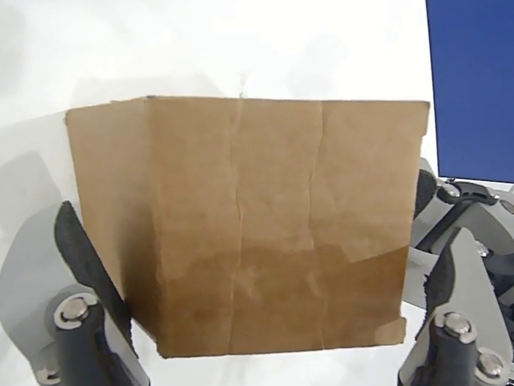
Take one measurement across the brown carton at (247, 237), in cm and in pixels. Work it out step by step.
True span ≈ 8.0 cm
Opposite edges: (247, 98), (247, 354)
Span in pixels = 354 - 98 = 256 px
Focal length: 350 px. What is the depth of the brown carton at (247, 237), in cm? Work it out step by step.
Distance from the camera = focal length × true span / span in pixels = 350 × 8.0 / 256 = 10.9 cm
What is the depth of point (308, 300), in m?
0.113
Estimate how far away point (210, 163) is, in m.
0.093
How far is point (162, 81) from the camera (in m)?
0.178
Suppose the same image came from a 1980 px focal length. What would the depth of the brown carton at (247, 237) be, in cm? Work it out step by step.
Distance from the camera = focal length × true span / span in pixels = 1980 × 8.0 / 256 = 61.9 cm
